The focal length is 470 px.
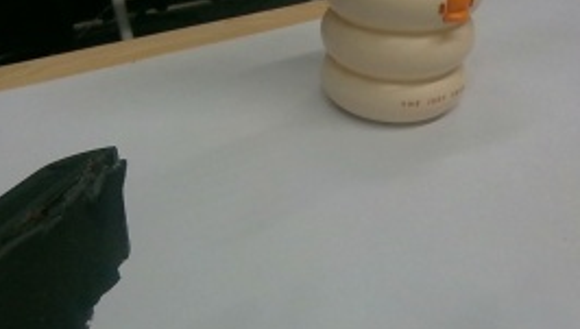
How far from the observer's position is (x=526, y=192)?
0.855ft

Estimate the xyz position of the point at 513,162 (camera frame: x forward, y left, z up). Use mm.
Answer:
(283, -137, 1)

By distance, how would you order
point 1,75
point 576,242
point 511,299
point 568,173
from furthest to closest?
point 1,75
point 568,173
point 576,242
point 511,299

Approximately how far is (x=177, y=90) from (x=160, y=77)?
28 mm

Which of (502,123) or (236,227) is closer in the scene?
(236,227)

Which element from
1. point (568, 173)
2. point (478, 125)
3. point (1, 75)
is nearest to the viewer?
point (568, 173)

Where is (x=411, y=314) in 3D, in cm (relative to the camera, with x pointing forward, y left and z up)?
(20.5, -5.3, -6.5)

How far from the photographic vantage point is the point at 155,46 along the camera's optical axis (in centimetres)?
47.4

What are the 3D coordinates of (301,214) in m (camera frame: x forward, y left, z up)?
(0.255, -0.007, -0.027)

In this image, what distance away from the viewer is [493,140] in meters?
0.301

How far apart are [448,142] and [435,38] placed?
0.068 m

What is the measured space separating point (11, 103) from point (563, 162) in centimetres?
38.3

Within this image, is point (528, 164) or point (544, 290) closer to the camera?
point (544, 290)

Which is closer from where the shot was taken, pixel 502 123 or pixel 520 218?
pixel 520 218

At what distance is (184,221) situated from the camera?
0.255 m

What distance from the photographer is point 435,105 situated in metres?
0.303

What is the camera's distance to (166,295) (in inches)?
8.60

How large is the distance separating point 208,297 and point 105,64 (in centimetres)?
30.1

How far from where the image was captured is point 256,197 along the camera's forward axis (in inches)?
10.53

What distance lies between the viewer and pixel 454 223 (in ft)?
0.804

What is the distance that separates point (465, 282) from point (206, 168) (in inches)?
6.26

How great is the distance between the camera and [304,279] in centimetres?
22.2
